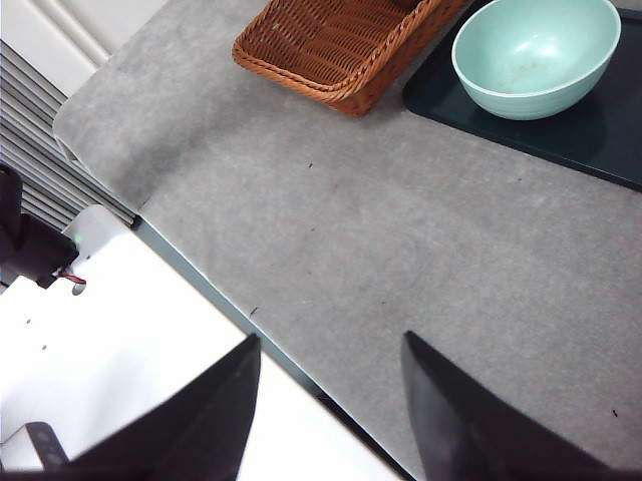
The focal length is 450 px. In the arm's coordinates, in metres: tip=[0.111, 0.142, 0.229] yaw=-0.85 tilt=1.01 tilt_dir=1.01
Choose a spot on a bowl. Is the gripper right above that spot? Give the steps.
Bowl: at (529, 57)
Where the gripper would land: (465, 455)
Offset right in the image: about 0.107 m
Offset up in the image: about 0.314 m
Image right, in the arm's axes = (cos(yaw), sin(yaw)) = (cos(-0.85), sin(-0.85)) = (0.660, -0.751)
Image up, in the arm's axes = (-sin(yaw), cos(yaw)) = (0.751, 0.660)
Move = offset right * image right + offset up * image up = 0.107 * (0.660, -0.751) + 0.314 * (0.751, 0.660) = (0.306, 0.127) m
New position = tip + move = (0.111, 0.142) + (0.306, 0.127) = (0.417, 0.269) m
Length of the move = sqrt(0.306^2 + 0.127^2) = 0.331 m
Lined up (within 0.02 m)? 0.331 >= 0.02, so no
